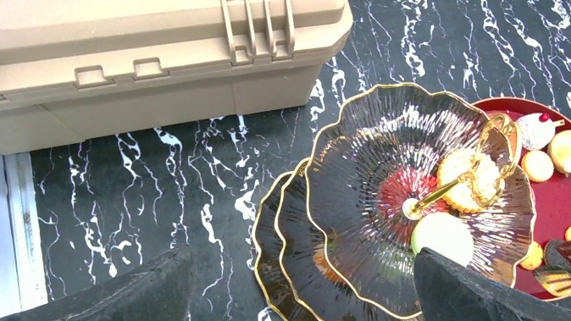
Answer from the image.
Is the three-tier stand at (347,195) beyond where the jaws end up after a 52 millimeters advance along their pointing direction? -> Yes.
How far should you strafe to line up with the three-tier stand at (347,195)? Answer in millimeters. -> Looks like 28 millimeters to the right.
